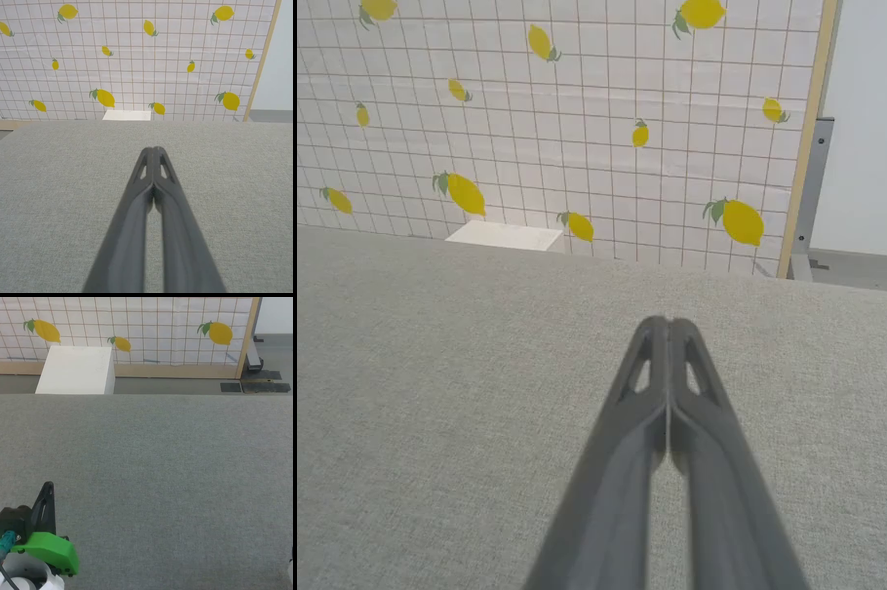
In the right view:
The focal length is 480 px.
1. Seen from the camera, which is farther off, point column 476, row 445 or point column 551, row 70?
Point column 551, row 70.
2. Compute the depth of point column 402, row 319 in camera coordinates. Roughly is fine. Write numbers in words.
Three hundred ninety millimetres.
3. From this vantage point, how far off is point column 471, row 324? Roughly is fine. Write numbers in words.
Three hundred eighty-one millimetres.
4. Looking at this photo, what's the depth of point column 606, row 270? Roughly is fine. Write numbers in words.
Four hundred fifty-four millimetres.
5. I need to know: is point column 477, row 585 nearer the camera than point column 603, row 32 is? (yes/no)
Yes.
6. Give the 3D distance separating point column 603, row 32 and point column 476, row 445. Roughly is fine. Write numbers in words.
Seven hundred fifty-three millimetres.
